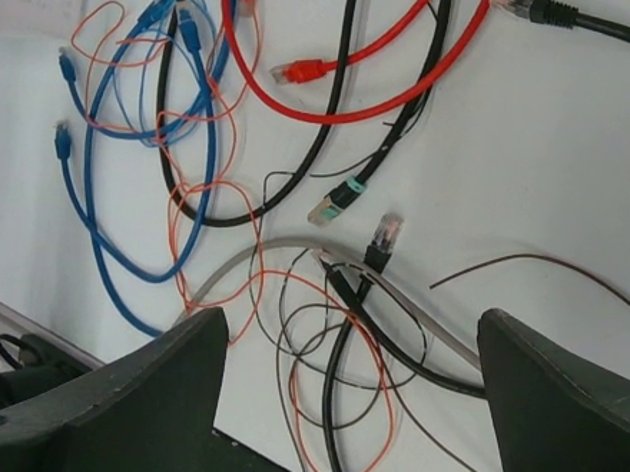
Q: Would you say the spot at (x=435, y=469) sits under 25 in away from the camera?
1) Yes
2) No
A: 1
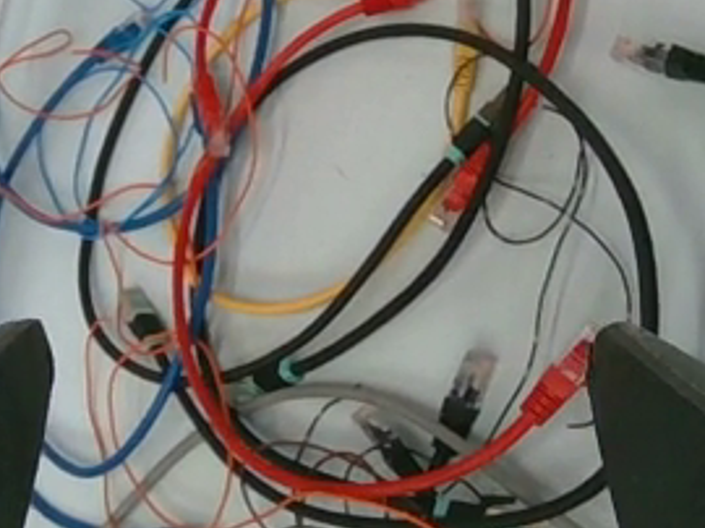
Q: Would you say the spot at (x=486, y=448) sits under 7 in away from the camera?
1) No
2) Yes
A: 1
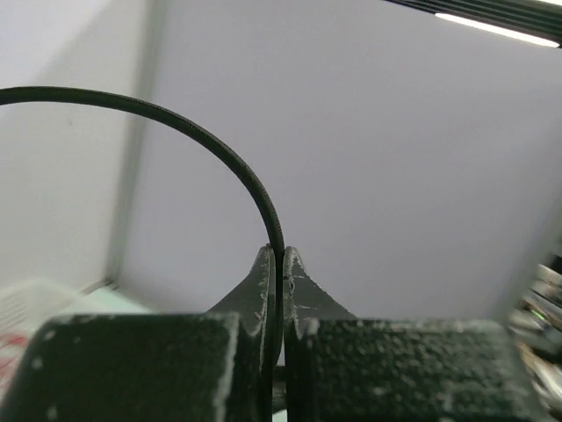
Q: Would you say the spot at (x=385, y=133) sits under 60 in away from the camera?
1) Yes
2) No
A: 1
